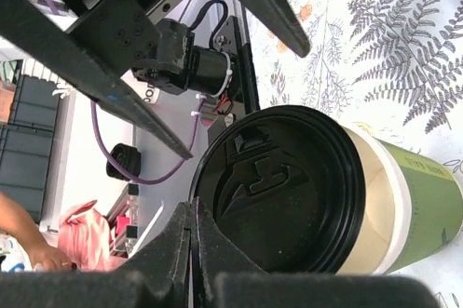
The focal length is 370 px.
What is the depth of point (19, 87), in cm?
247.1
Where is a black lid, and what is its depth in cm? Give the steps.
Pixel: (279, 181)
Edges: (226, 130), (352, 244)
Span in the image = sqrt((352 - 226)^2 + (244 - 130)^2) = 170 px
Real span: about 7.1 cm
Distance from the camera = focal length * real span / span in the image = 370 * 7.1 / 170 = 15.5 cm
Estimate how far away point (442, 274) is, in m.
0.223
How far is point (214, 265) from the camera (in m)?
0.083
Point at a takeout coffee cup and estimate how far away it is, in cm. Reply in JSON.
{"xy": [306, 193], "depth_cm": 16.5}
